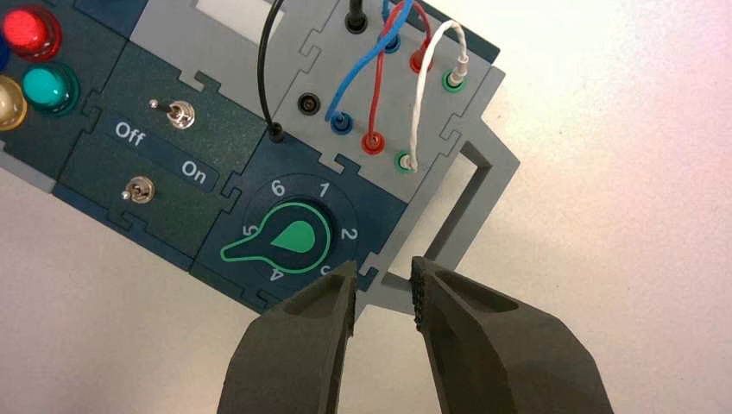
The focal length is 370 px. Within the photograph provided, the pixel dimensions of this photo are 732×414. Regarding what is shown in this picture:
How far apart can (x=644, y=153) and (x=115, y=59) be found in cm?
40.4

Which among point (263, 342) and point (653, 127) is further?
point (653, 127)

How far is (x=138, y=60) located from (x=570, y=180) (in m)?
0.33

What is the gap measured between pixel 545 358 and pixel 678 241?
344 millimetres

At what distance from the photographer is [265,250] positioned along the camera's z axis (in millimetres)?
211

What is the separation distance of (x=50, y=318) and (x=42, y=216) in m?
0.09

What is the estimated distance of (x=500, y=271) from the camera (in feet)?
1.06

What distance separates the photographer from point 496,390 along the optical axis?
7.2 cm

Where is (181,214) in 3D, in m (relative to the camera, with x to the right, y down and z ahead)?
(-0.115, 0.006, 0.231)

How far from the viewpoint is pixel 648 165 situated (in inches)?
12.28

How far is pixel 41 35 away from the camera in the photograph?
0.702ft

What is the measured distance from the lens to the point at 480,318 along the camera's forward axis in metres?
0.08

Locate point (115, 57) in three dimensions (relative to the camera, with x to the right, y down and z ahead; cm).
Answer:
(-15.2, -9.0, 22.2)

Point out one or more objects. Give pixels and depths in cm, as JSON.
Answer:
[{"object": "green-ringed sockets", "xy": [453, 82], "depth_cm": 21.6}]

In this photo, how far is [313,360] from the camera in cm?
7.0

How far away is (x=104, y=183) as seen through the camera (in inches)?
9.02

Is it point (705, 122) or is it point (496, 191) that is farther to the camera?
point (705, 122)

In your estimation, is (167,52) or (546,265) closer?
(167,52)
